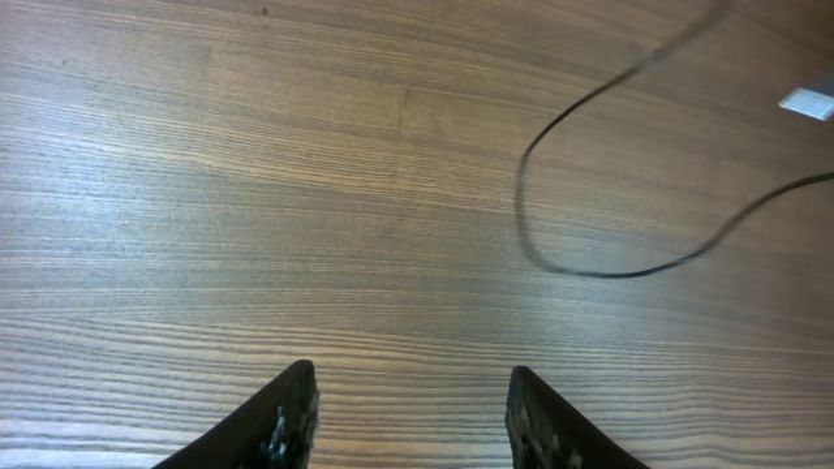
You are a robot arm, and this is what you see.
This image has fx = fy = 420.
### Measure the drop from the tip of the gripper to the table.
27 centimeters

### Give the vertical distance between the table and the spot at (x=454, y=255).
0 centimeters

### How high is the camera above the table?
37 centimeters

